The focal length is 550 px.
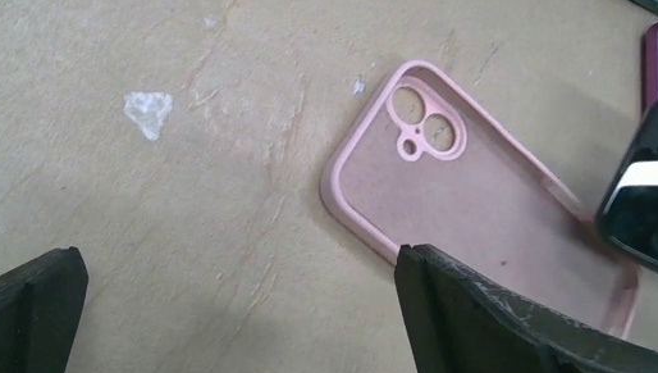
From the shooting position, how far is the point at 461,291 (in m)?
0.112

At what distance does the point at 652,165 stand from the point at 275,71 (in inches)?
5.90

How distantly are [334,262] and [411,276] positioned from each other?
0.199 ft

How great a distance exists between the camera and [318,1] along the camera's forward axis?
219 millimetres

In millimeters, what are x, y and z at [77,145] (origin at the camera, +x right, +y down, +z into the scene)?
(-80, -13, 167)

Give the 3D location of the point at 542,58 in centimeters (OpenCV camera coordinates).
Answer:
(10.2, -6.2, 27.3)

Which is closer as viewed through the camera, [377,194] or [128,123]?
[128,123]

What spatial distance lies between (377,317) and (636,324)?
140mm

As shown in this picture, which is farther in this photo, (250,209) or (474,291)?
(250,209)

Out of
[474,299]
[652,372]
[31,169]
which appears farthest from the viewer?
[31,169]

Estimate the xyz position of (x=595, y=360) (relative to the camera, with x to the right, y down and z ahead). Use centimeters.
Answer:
(3.5, 2.3, 7.8)

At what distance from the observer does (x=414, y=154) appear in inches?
8.91

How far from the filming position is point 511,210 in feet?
0.807

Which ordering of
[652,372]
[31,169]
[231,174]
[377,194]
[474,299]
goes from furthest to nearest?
[377,194] > [231,174] > [31,169] > [474,299] > [652,372]

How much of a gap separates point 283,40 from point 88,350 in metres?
0.128

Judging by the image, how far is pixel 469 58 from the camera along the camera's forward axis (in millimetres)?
252

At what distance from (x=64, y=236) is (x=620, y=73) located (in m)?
0.280

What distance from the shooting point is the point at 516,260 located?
0.242m

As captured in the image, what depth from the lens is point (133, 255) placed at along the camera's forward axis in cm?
17.0

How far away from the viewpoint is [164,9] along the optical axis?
0.188 meters

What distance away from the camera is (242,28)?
20.2 centimetres

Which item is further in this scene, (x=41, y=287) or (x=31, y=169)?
(x=31, y=169)

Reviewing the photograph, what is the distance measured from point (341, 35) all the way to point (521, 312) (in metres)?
0.149
